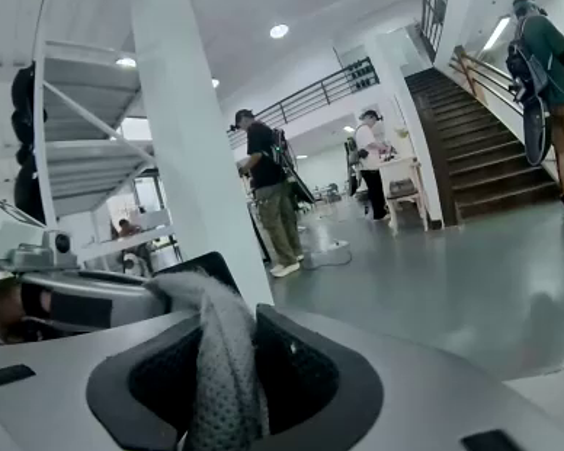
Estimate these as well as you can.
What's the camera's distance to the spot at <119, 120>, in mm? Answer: 1108 mm
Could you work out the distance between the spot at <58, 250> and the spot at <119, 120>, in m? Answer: 1.504 m
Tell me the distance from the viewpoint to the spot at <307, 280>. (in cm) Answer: 183.2 cm
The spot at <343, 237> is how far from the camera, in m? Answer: 2.777 m
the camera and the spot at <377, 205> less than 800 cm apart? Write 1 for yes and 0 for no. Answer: 1
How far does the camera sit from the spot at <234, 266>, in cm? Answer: 80.3 cm
